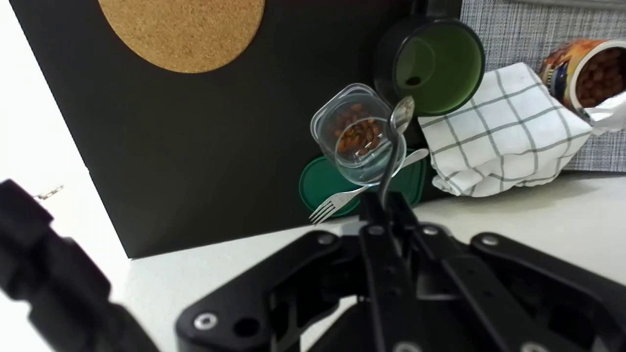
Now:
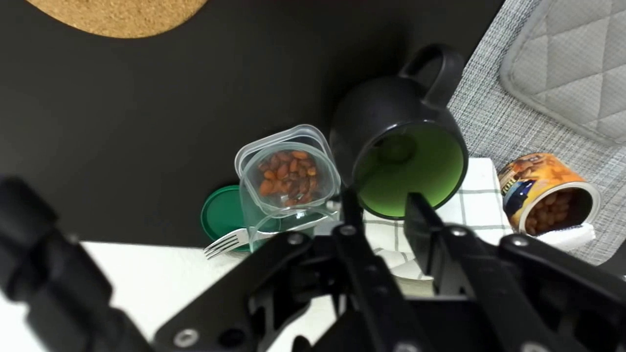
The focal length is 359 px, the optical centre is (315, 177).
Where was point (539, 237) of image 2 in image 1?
[599, 109]
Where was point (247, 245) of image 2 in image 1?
[341, 209]
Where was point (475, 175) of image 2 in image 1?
[515, 80]
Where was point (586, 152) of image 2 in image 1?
[616, 25]
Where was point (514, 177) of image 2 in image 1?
[551, 67]
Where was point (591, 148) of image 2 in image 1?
[619, 20]
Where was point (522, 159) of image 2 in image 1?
[553, 52]
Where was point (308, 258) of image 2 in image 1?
on the gripper
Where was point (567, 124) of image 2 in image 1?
[581, 6]
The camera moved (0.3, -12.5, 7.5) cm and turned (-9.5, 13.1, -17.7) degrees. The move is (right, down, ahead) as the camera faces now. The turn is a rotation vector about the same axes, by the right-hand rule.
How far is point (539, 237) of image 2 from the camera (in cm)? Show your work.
In image 1: (599, 109)
Lens distortion: small
With the camera's turn undone = (599, 109) rotated by (9.5, -13.1, 17.7) degrees = (504, 129)
Parallax in y = 129 − 237 = -108 px
Pixels from centre = 129 − 177 = -48 px
Depth = (focal length × move down − pixels from centre × move ahead) / parallax = (359 × (-12.5) − (-48) × 7.5) / (-108) = (-4487.5 − (-360)) / (-108) = -4127.5 / (-108) = 38.2 cm
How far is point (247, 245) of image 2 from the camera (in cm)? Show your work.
In image 1: (341, 209)
Lens distortion: small
With the camera's turn undone = (341, 209) rotated by (9.5, -13.1, 17.7) degrees = (258, 144)
Parallax in y = 144 − 245 = -101 px
Pixels from centre = 144 − 177 = -33 px
Depth = (focal length × move down − pixels from centre × move ahead) / parallax = (359 × (-12.5) − (-33) × 7.5) / (-101) = (-4487.5 − (-247.5)) / (-101) = -4240 / (-101) = 42.0 cm
